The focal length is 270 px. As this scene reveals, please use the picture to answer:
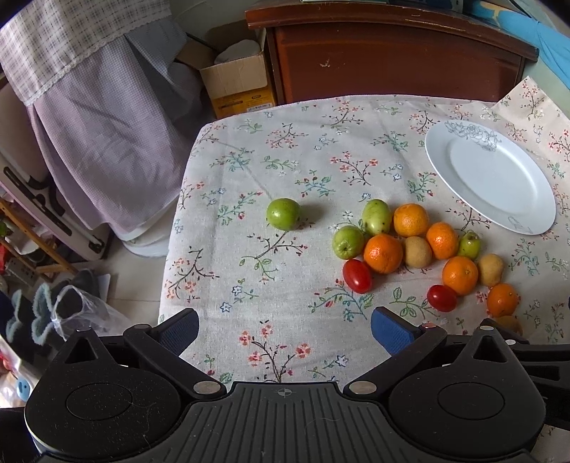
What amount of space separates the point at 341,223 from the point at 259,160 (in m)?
0.14

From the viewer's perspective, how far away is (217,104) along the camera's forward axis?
0.48m

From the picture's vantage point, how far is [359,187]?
10.47 inches

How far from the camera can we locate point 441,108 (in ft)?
1.10

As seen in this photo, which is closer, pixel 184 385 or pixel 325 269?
pixel 184 385

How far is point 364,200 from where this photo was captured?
0.838ft

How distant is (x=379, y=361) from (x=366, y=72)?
1.210 feet

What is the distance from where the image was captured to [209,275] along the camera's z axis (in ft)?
0.75

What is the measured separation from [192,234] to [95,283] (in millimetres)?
556

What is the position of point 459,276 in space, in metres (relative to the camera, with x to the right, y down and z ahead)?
(0.135, 0.024, 0.176)

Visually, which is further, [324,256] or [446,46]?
[446,46]

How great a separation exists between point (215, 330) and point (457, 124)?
39.7 cm

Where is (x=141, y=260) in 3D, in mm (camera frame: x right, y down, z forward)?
(-398, 40, 660)

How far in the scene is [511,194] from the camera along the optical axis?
0.23 m

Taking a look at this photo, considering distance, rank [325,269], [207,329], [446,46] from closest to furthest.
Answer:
[207,329] < [325,269] < [446,46]

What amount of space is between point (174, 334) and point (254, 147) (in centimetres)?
27.4

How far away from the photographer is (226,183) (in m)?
0.29

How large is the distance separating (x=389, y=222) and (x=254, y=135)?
22.2cm

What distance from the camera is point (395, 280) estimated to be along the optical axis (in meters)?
0.21

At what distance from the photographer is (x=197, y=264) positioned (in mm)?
235

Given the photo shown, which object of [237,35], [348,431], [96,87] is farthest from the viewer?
[237,35]

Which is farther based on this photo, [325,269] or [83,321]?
[83,321]

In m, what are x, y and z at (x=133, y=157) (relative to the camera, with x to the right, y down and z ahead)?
(-0.298, -0.173, 0.437)
